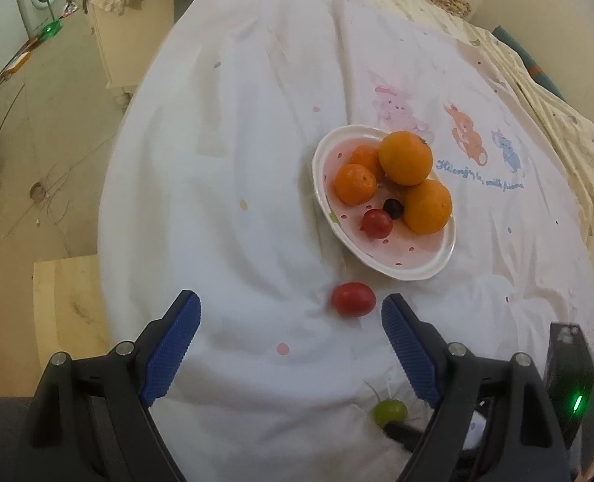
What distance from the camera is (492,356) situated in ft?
0.81

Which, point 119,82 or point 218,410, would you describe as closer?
point 218,410

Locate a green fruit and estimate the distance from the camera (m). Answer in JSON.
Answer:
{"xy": [389, 413], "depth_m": 0.182}

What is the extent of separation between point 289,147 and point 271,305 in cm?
16.4

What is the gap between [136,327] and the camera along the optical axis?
0.582ft

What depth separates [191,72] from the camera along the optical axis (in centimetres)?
24.8

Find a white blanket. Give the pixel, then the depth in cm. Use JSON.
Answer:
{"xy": [246, 166], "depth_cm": 23.4}

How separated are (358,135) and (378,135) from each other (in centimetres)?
3.4

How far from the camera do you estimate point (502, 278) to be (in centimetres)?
30.5

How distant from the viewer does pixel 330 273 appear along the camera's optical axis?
9.41 inches

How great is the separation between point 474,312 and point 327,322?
0.673ft

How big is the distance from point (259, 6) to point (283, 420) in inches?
21.97

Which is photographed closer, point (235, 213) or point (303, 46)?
point (235, 213)

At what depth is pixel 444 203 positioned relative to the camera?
254 mm

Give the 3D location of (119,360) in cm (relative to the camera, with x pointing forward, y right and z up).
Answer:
(6.1, -5.5, -3.9)

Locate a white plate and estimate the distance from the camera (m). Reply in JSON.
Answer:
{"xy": [415, 267], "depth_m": 0.254}

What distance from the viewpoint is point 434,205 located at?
25.1cm

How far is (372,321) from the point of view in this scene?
0.776 ft

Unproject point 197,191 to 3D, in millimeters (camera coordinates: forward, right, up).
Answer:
(206, -84, 41)

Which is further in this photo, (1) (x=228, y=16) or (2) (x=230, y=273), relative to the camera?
(1) (x=228, y=16)
